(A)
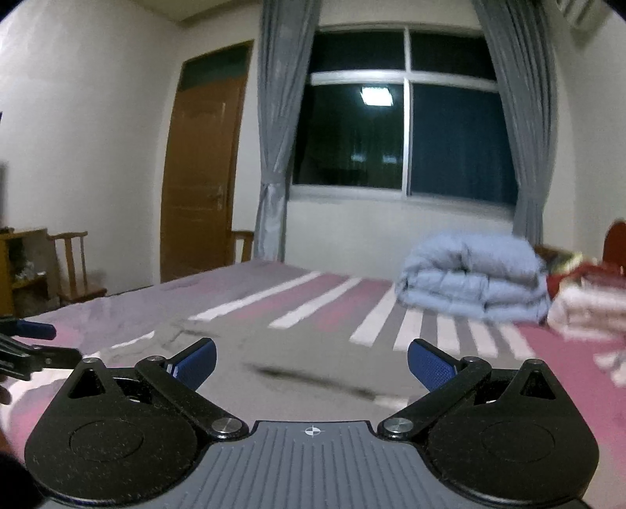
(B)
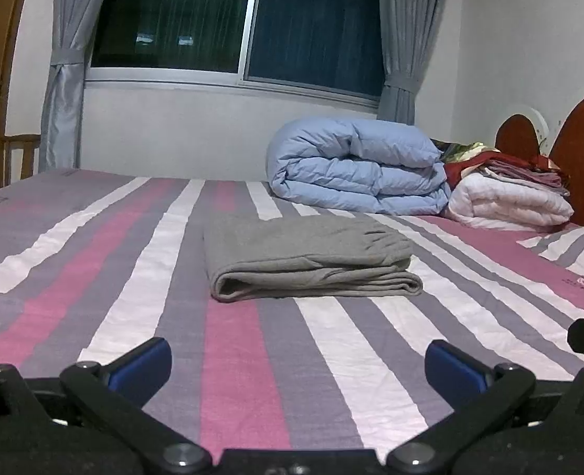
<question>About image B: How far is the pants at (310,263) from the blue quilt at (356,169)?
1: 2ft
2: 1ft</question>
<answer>1</answer>
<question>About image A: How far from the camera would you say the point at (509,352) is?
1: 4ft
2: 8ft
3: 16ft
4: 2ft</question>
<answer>4</answer>
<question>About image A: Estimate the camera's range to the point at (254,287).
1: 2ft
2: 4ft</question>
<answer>2</answer>
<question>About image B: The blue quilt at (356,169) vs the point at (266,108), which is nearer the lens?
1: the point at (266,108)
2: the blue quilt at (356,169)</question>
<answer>2</answer>
